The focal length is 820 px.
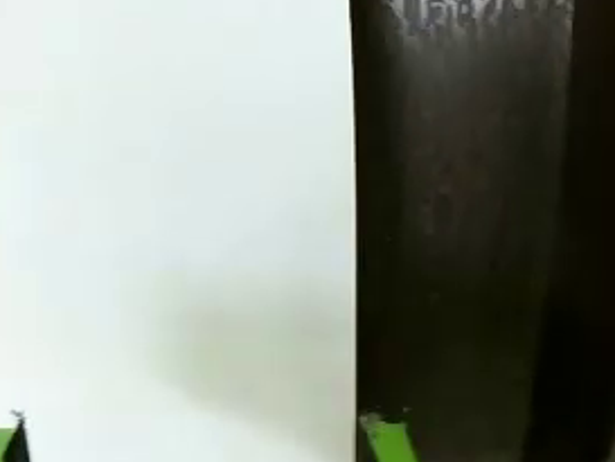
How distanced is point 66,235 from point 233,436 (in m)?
0.063

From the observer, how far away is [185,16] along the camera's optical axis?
153 mm

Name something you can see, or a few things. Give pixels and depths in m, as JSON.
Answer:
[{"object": "white sheet", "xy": [28, 109], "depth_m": 0.176}]

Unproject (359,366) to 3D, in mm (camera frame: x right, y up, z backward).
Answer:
(11, -29, -172)

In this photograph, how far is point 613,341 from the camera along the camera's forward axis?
143mm

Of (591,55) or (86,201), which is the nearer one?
(591,55)

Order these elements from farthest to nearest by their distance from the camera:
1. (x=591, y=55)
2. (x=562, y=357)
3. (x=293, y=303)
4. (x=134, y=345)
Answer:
(x=134, y=345), (x=293, y=303), (x=562, y=357), (x=591, y=55)

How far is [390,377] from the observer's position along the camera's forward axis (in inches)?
6.68

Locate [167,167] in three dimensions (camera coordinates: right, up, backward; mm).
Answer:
(-29, 13, -168)

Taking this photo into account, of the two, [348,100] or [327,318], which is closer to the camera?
[348,100]

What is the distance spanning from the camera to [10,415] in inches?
8.78

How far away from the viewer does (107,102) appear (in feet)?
0.548

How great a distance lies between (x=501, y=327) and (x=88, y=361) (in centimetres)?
10.5

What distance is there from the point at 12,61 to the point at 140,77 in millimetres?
34

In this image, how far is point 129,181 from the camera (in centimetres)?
17.4

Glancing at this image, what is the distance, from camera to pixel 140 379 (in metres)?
0.196

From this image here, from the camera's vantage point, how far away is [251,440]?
192mm
